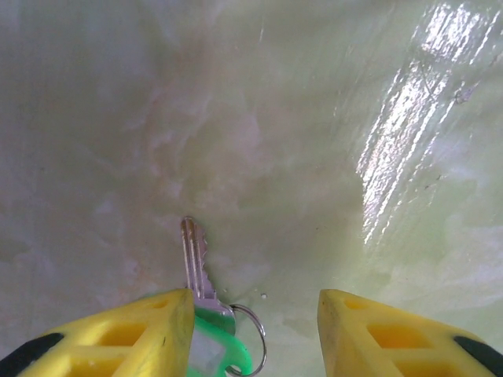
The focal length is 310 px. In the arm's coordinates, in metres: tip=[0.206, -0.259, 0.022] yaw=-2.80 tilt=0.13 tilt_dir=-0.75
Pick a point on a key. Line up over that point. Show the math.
Key: at (217, 313)
Going straight down, the gripper lands at: (257, 264)
Gap right in the picture ≈ -0.014 m
Gap up in the picture ≈ -0.022 m
Picture right, in the arm's axes = (cos(yaw), sin(yaw)) = (cos(-2.80), sin(-2.80)) = (-0.942, -0.335)
Picture up, in the arm's axes = (-sin(yaw), cos(yaw)) = (0.335, -0.942)
Move = gap right × picture right + gap up × picture up = -0.014 × (-0.942, -0.335) + (-0.022) × (0.335, -0.942) = (0.006, 0.025) m
Target = tip + move = (0.206, -0.259) + (0.006, 0.025) = (0.212, -0.234) m
Distance to move = √(0.006² + 0.025²) = 0.026 m
Lined up to begin with (within 0.02 m)? 0.026 ≥ 0.02, so no
